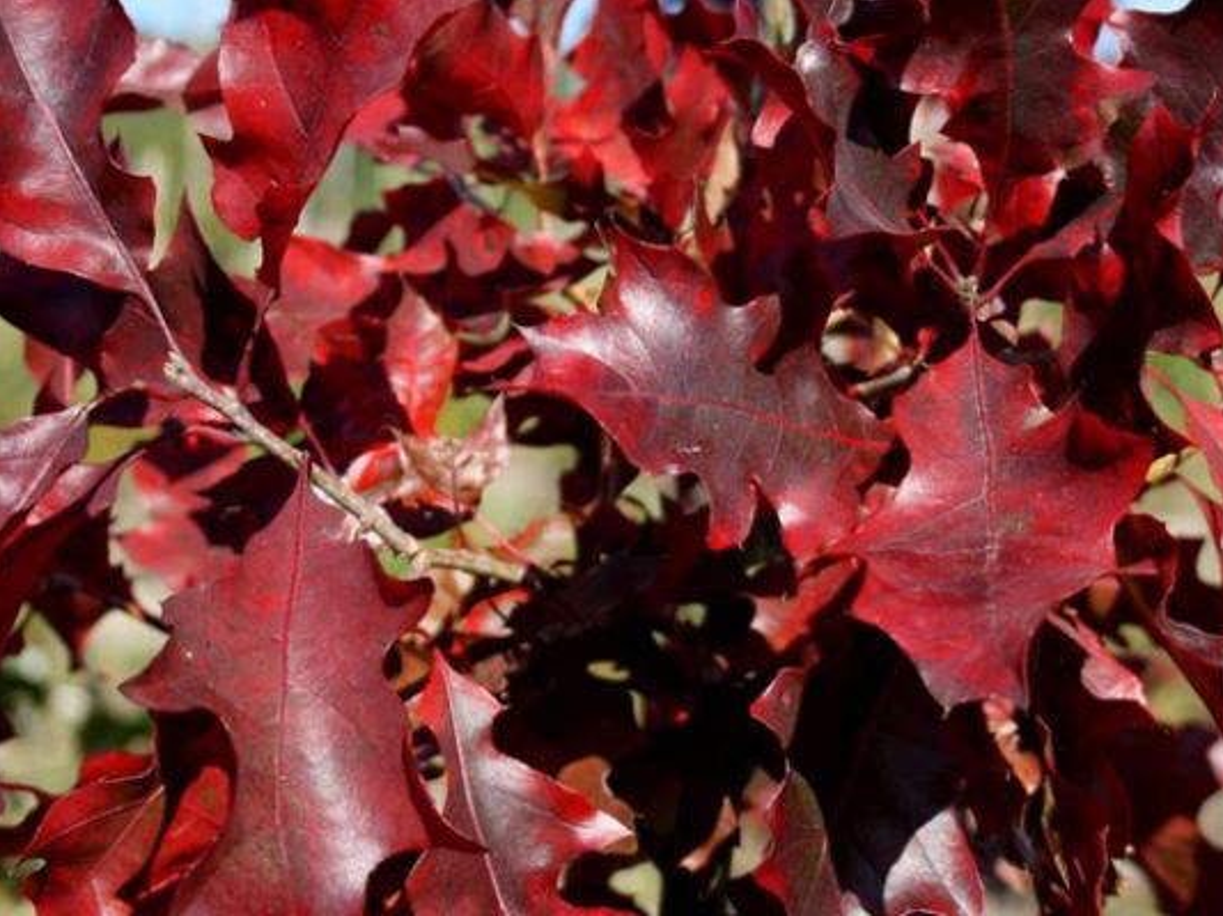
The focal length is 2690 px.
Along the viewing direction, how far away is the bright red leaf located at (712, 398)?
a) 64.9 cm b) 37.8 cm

a)

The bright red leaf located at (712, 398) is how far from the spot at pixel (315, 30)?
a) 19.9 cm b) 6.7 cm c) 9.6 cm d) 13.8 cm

d)

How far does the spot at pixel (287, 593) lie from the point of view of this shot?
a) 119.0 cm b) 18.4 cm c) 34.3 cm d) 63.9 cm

d)

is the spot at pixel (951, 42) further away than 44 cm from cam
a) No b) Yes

b)

